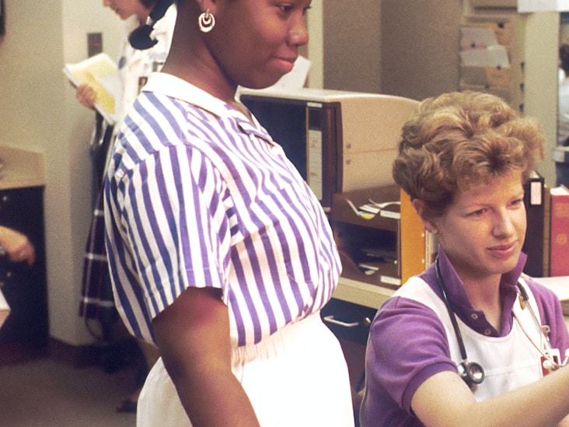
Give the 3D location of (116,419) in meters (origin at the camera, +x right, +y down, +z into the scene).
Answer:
(-0.60, 0.74, 4.36)

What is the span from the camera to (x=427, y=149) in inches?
65.3

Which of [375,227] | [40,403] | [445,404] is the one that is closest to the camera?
[445,404]

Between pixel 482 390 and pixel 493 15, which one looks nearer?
pixel 482 390

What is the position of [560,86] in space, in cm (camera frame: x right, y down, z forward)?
(145, -67, 633)

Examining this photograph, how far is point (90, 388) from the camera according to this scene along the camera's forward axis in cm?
473

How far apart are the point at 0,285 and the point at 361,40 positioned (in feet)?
8.16

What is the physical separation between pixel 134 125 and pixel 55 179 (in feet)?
12.4

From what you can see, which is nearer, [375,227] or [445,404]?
[445,404]

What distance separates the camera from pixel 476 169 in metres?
1.62

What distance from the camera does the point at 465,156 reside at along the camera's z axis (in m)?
1.62

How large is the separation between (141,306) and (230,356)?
14cm

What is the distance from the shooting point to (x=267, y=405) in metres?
1.33

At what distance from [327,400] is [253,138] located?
313 millimetres

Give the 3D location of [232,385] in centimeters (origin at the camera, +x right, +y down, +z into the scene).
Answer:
(-5, 17, 119)

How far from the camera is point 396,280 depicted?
9.56ft

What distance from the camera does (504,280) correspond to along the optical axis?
5.64 feet

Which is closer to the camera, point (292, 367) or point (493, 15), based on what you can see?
point (292, 367)

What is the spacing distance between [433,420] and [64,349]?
3788 millimetres

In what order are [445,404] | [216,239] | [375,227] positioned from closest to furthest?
1. [216,239]
2. [445,404]
3. [375,227]

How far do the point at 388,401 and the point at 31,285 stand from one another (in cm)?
364

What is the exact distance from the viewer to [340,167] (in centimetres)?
317

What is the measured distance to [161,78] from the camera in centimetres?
134
